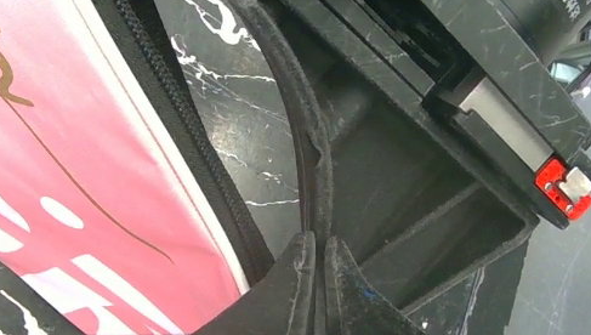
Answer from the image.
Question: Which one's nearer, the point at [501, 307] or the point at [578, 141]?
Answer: point at [578, 141]

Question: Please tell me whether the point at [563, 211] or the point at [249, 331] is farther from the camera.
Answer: point at [563, 211]

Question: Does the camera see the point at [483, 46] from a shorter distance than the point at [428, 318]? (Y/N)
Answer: Y

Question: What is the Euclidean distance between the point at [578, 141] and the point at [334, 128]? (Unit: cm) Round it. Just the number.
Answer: 6

